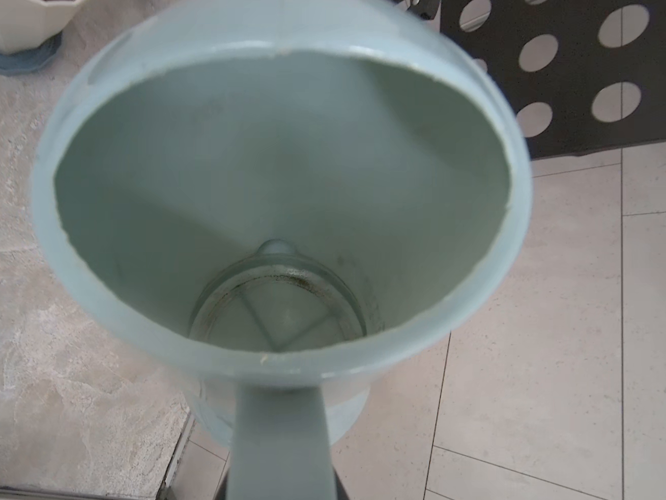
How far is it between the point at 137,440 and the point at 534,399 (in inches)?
16.96

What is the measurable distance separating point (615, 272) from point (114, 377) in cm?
52.2

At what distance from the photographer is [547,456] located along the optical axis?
306mm

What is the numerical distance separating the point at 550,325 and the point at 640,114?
178mm

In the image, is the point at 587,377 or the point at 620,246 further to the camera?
the point at 620,246

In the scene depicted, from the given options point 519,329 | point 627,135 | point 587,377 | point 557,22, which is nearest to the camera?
point 627,135

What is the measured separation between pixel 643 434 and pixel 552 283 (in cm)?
13.3

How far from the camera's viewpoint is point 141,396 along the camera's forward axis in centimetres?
37.9

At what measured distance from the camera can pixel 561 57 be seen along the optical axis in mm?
283

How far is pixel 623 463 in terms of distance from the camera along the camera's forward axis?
0.287m

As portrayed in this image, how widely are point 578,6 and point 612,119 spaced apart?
7.8 centimetres

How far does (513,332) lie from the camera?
370 mm

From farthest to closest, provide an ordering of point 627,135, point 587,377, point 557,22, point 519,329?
point 519,329 > point 587,377 > point 557,22 > point 627,135

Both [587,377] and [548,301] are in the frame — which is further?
[548,301]

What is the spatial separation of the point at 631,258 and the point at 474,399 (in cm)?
18.3

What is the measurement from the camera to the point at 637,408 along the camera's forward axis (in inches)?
11.85

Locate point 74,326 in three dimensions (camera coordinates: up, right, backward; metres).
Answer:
(-0.076, -0.279, -0.324)

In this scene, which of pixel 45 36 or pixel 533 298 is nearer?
pixel 45 36

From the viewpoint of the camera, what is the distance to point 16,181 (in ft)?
0.960

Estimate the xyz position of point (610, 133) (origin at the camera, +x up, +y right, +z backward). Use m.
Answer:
(0.069, 0.178, -0.266)

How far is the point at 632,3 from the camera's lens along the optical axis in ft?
0.870

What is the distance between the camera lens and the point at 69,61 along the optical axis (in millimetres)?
344

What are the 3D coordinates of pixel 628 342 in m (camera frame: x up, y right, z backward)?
(-0.075, 0.243, -0.327)
